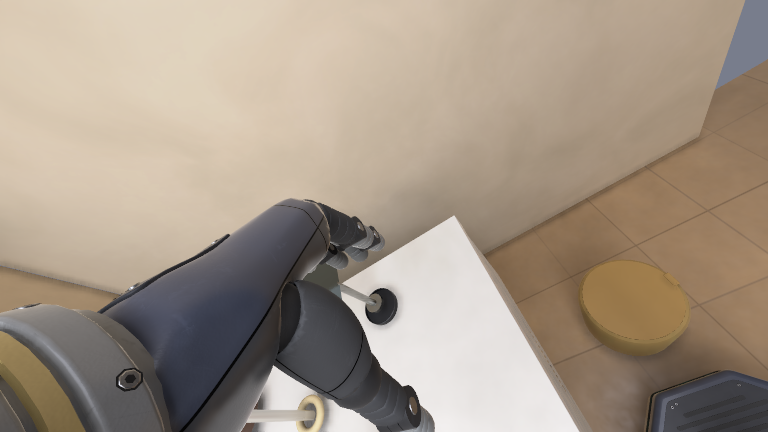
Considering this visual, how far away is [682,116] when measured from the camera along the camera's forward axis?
126.3 centimetres

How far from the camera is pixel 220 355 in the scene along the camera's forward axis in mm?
66

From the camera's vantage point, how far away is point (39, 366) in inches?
1.81

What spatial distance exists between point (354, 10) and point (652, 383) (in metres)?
1.610

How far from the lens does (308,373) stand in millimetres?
95

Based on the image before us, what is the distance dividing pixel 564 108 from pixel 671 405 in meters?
1.009

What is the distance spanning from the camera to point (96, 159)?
78.6 centimetres

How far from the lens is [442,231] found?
0.921m

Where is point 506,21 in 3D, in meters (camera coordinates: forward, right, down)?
(0.797, 0.335, -0.532)

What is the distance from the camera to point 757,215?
116.1 cm

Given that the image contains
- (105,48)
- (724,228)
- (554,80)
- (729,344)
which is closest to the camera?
(105,48)

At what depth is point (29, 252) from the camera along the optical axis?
36.92 inches

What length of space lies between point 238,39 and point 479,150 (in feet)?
2.756

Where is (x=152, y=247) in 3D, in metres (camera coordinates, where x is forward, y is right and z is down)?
(1.049, -0.834, 0.113)

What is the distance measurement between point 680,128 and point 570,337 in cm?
106.9

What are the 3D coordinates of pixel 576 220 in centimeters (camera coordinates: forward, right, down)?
(151.5, 100.1, 2.3)

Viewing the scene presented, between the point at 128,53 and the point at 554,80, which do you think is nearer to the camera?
the point at 128,53

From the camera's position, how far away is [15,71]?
619 millimetres

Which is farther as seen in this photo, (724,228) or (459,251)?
(724,228)

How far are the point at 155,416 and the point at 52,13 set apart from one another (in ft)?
2.990

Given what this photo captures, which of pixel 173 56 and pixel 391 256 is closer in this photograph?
pixel 173 56

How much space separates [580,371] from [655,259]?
0.586m

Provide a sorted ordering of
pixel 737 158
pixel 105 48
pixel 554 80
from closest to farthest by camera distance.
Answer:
pixel 105 48 → pixel 554 80 → pixel 737 158
